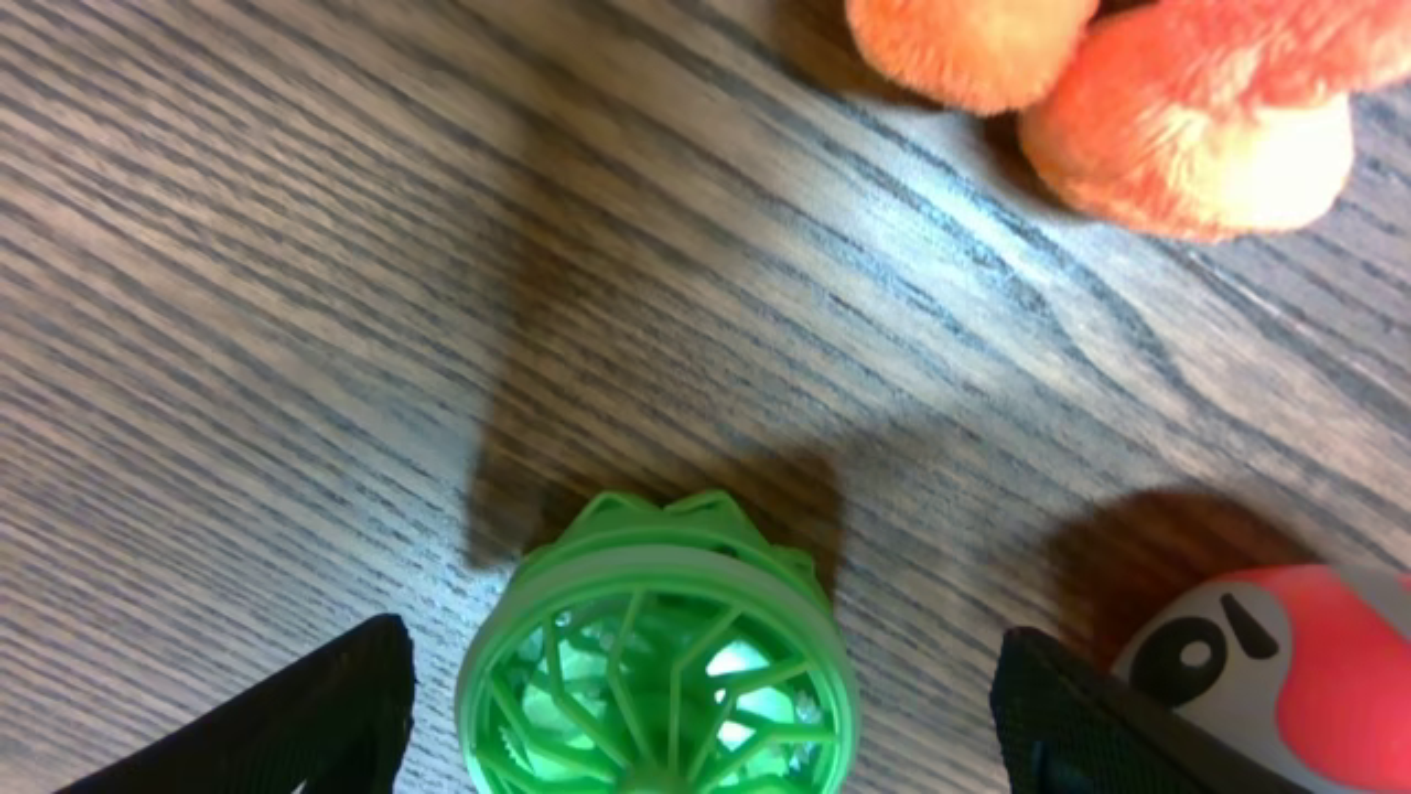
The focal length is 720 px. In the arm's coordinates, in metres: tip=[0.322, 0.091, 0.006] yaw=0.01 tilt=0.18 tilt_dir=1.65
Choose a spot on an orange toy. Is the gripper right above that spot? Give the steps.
Orange toy: at (1187, 120)
Spot straight below the gripper: (701, 652)
Offset right in the image: about 0.045 m
Offset up in the image: about 0.067 m
Image right, in the arm's axes = (cos(yaw), sin(yaw)) = (cos(0.01), sin(0.01)) = (1.000, 0.010)
Image up, in the arm's axes = (-sin(yaw), cos(yaw)) = (-0.010, 1.000)
Move = offset right * image right + offset up * image up = 0.045 * (1.000, 0.010) + 0.067 * (-0.010, 1.000) = (0.044, 0.067) m
Target = tip + move = (0.322, 0.091) + (0.044, 0.067) = (0.366, 0.158) m
Distance to move = sqrt(0.044^2 + 0.067^2) = 0.080 m
Lined up (within 0.02 m)? 0.080 >= 0.02, so no
